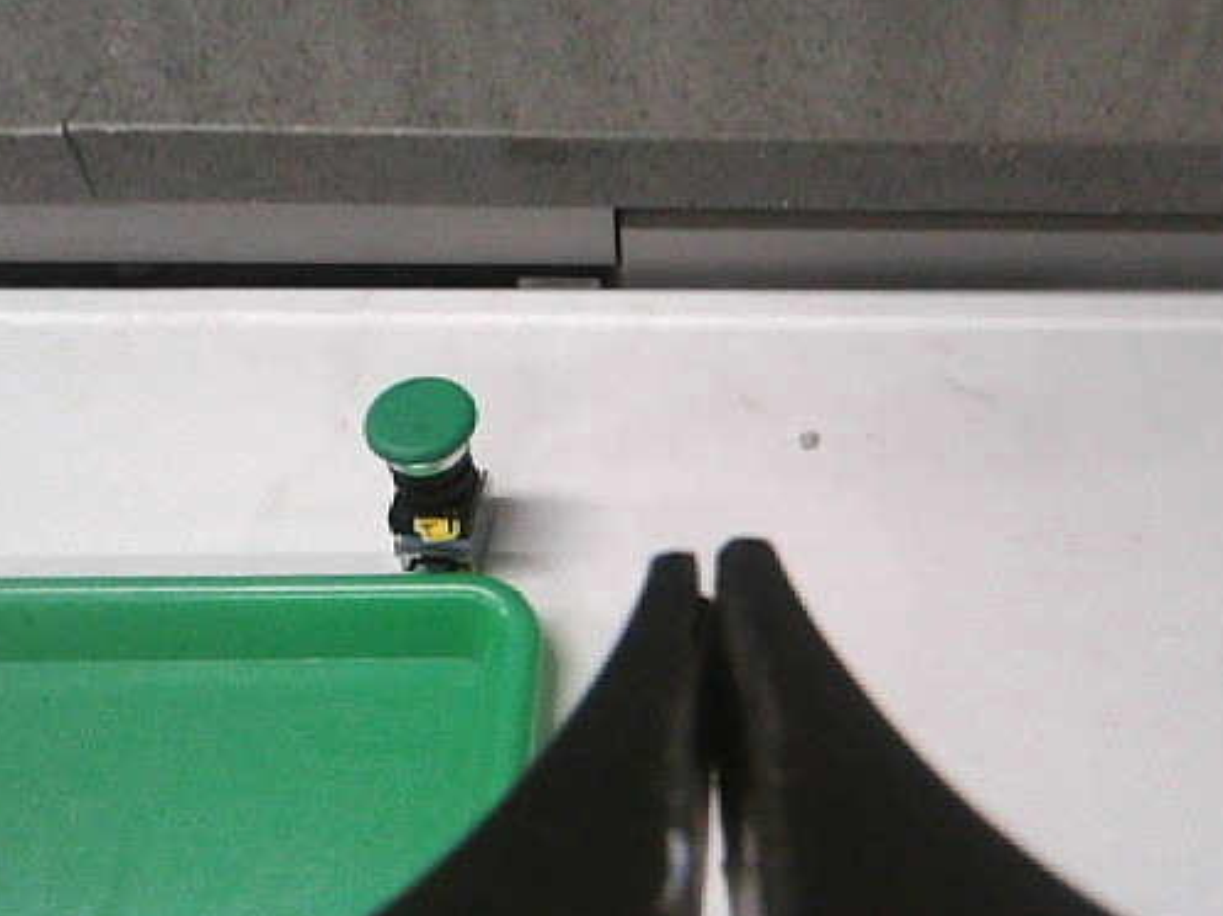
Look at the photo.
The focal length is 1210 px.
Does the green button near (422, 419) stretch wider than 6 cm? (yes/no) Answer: No.
